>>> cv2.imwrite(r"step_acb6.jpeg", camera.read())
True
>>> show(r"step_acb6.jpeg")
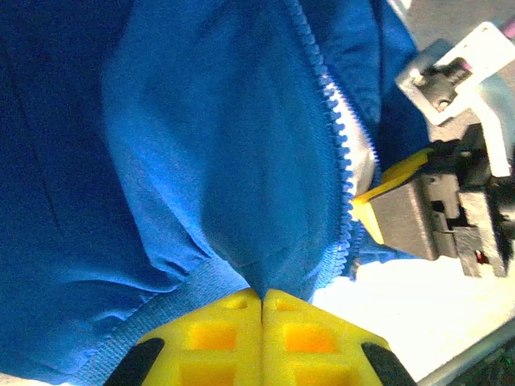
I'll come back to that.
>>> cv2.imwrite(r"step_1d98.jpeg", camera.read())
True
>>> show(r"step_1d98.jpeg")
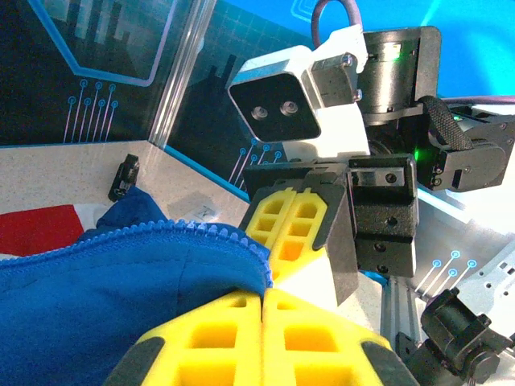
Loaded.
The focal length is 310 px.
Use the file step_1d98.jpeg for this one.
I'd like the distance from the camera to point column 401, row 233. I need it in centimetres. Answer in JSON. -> {"result_cm": 17.1}
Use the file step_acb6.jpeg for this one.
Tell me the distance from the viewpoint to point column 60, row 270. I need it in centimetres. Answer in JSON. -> {"result_cm": 15.7}
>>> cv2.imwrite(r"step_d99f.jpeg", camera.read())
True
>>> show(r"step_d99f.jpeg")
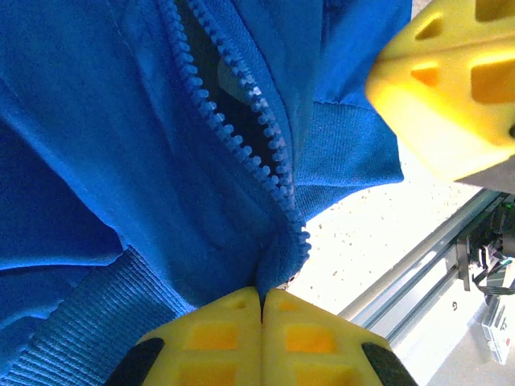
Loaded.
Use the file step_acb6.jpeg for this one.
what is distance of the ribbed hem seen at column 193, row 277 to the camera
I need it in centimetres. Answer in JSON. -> {"result_cm": 18.4}
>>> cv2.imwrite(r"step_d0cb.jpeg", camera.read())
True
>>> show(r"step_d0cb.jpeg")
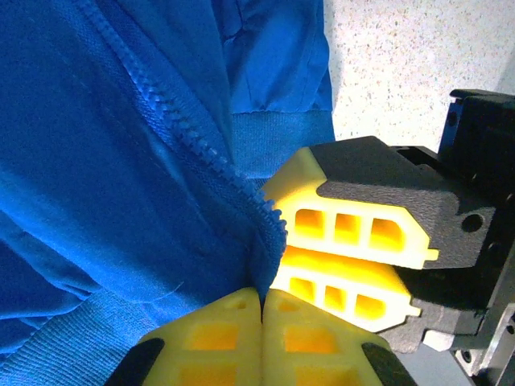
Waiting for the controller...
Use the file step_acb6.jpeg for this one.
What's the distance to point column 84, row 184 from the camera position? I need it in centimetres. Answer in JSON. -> {"result_cm": 16.4}
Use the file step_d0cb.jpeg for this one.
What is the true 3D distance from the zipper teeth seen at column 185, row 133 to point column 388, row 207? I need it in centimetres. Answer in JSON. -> {"result_cm": 6.0}
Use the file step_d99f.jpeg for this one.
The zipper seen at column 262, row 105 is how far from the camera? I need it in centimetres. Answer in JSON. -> {"result_cm": 8.3}
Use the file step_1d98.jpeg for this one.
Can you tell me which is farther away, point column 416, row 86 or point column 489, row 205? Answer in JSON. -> {"result": "point column 489, row 205"}
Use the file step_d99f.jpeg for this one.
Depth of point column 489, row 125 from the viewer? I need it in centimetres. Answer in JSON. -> {"result_cm": 6.5}
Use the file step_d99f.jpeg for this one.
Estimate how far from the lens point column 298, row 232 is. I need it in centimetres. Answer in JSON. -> {"result_cm": 8.3}
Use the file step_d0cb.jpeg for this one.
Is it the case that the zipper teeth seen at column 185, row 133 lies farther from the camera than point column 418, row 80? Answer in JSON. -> {"result": false}
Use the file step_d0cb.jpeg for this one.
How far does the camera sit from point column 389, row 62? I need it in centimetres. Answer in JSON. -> {"result_cm": 29.3}
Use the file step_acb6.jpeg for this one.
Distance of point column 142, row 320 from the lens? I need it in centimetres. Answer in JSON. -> {"result_cm": 17.1}
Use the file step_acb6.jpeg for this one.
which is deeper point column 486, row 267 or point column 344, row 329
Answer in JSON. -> {"result": "point column 486, row 267"}
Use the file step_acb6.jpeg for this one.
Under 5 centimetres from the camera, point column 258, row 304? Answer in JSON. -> {"result": false}
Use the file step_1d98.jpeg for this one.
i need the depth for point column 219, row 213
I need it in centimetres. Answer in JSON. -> {"result_cm": 62.9}
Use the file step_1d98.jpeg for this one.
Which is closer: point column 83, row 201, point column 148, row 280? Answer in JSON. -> {"result": "point column 148, row 280"}
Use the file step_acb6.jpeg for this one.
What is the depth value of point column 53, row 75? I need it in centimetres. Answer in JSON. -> {"result_cm": 15.6}
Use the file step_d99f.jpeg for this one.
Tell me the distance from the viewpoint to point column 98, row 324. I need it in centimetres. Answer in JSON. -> {"result_cm": 10.7}
